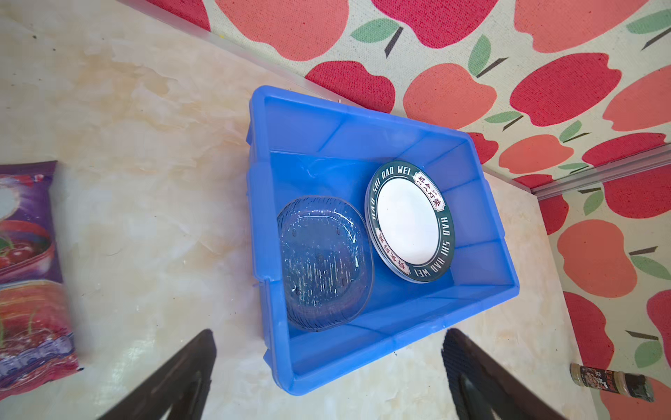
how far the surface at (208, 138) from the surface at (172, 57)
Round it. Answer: about 4 inches
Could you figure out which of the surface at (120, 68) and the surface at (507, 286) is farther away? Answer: the surface at (507, 286)
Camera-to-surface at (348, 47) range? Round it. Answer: about 14 inches
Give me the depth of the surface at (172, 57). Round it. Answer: about 11 inches
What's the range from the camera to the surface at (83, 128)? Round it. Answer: about 9 inches
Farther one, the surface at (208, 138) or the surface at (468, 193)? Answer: the surface at (468, 193)
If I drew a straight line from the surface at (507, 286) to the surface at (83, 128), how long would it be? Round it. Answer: about 21 inches
